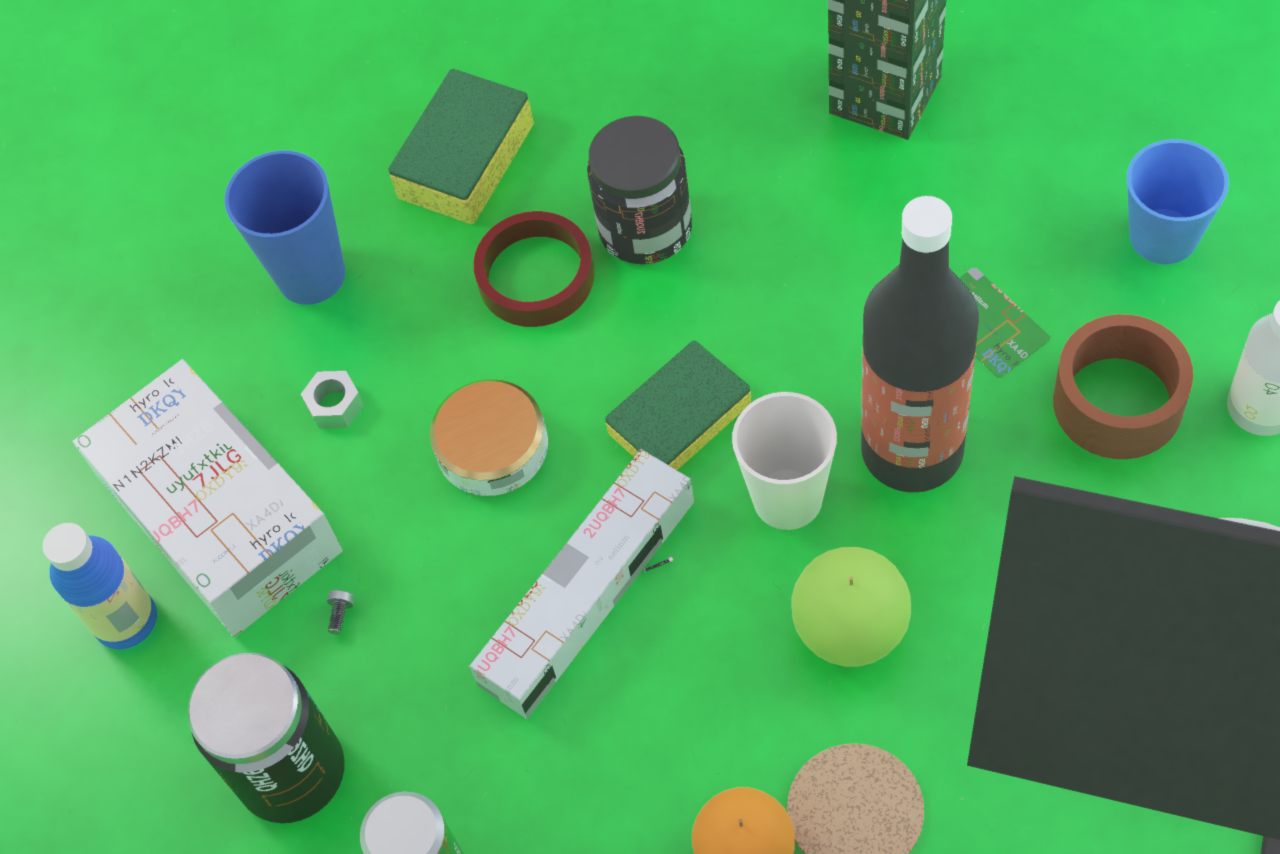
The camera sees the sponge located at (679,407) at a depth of 1.50 m.
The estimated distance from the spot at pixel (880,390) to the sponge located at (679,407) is 0.19 m.
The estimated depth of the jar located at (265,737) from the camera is 1.29 m.
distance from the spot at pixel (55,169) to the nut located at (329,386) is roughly 0.34 m
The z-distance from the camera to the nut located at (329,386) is 1.56 m.
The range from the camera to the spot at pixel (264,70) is 1.72 m.
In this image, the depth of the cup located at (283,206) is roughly 1.58 m.
